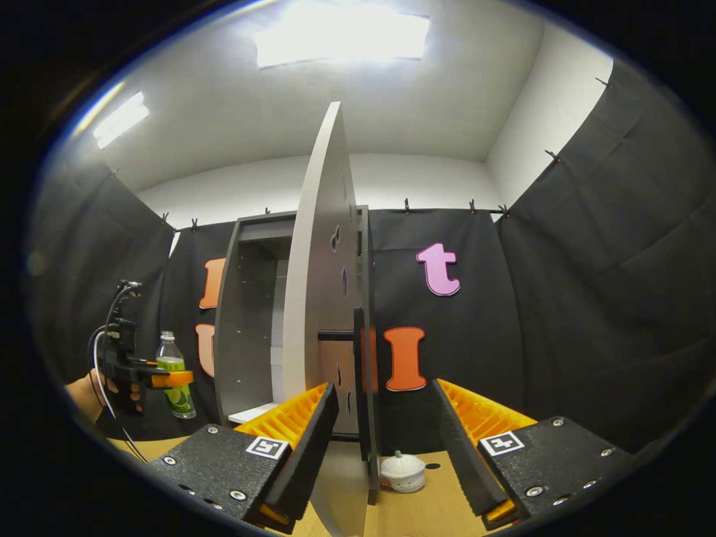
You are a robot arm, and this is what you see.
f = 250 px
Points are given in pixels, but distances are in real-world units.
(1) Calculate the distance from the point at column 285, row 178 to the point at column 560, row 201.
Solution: Approx. 1.81 meters
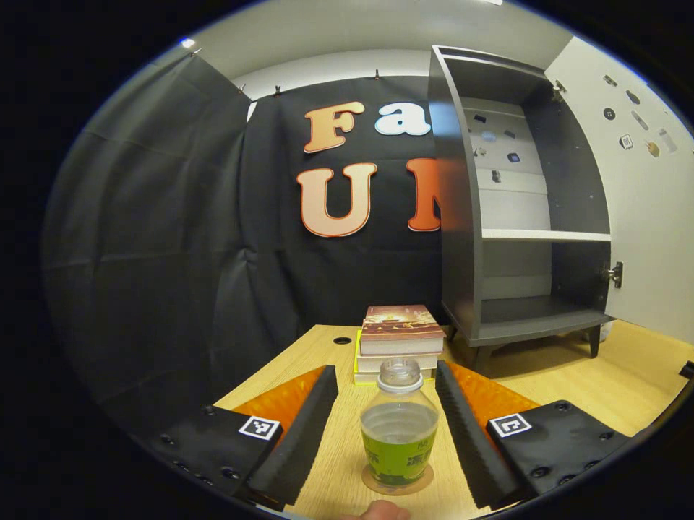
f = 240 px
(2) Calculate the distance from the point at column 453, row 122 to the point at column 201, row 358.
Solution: Approx. 1.08 meters
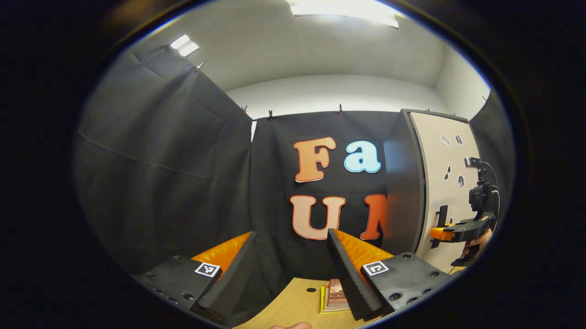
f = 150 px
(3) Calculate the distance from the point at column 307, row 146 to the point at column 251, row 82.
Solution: Approx. 2.07 meters
